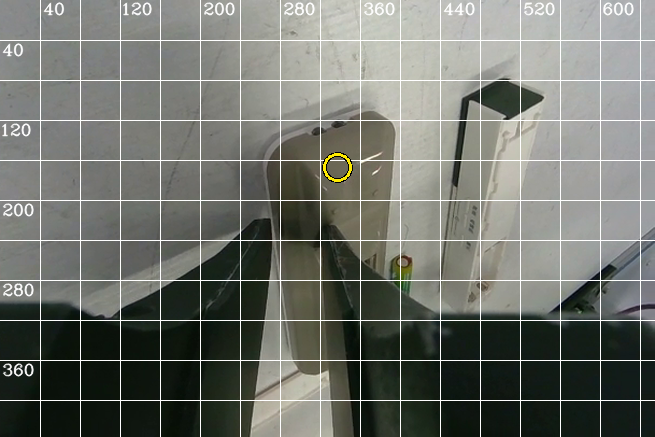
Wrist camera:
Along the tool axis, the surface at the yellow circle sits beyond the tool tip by 0.011 m.
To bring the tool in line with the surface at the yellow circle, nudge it right.
